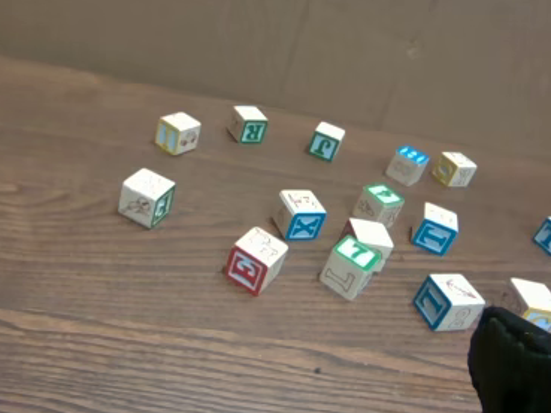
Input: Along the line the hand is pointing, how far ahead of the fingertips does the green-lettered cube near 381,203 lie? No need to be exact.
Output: About 30 cm.
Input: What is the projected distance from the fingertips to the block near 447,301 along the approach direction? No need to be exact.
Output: About 19 cm.
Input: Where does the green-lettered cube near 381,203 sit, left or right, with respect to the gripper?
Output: Right.
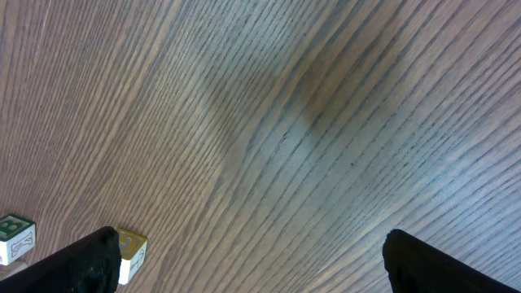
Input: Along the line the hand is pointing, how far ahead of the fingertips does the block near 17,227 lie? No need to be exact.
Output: About 13 cm.
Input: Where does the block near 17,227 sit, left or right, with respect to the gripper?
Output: Left.
